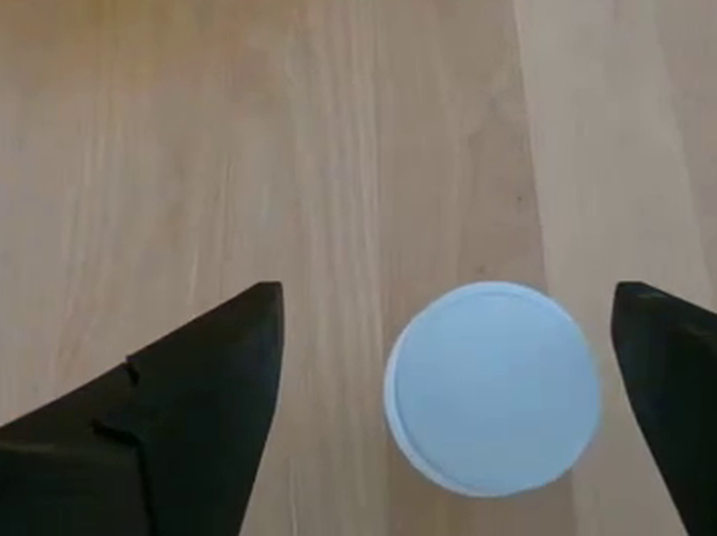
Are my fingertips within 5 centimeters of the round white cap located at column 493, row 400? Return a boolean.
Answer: True
